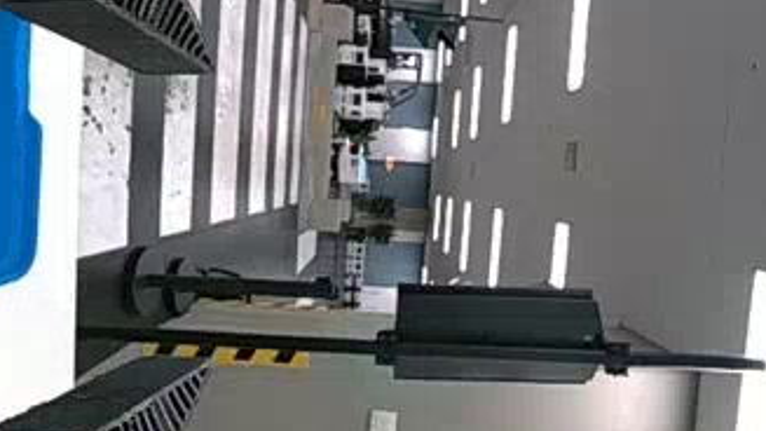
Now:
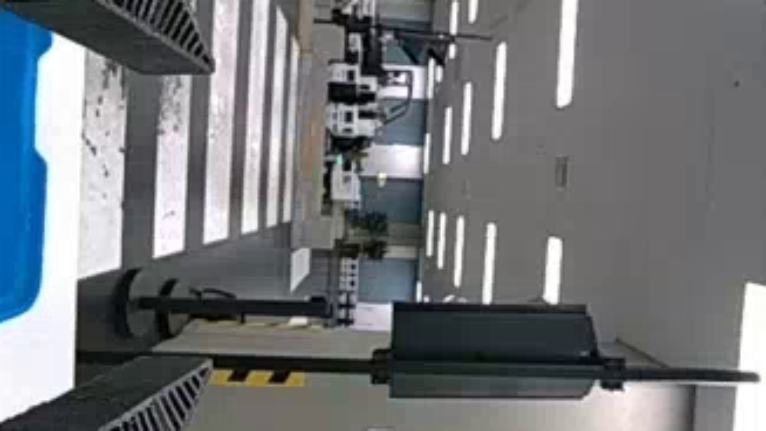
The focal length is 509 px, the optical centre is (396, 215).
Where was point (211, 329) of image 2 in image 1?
[218, 308]
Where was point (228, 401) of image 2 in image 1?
[233, 381]
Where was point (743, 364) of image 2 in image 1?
[749, 351]
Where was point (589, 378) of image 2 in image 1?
[593, 362]
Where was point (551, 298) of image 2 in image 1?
[557, 282]
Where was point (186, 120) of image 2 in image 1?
[193, 99]
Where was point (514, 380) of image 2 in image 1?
[518, 363]
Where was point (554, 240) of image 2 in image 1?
[561, 225]
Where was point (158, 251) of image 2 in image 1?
[164, 230]
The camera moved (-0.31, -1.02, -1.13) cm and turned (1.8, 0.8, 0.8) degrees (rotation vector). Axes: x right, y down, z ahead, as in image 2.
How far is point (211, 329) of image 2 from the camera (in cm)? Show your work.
Same point in image 1: (218, 308)
Lens distortion: small
Without the rotation = (218, 308) rotated by (-1.8, -0.8, -0.8) degrees = (210, 328)
Shift in x = 210 - 211 = -1 px, too small to triangulate
Estimated depth ≈ 299.1 cm
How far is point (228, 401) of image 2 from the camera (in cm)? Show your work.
Same point in image 1: (233, 381)
Lens distortion: small
Without the rotation = (233, 381) rotated by (-1.8, -0.8, -0.8) degrees = (226, 402)
Shift in x = 226 - 228 = -2 px, too small to triangulate
Estimated depth ≈ 239.4 cm
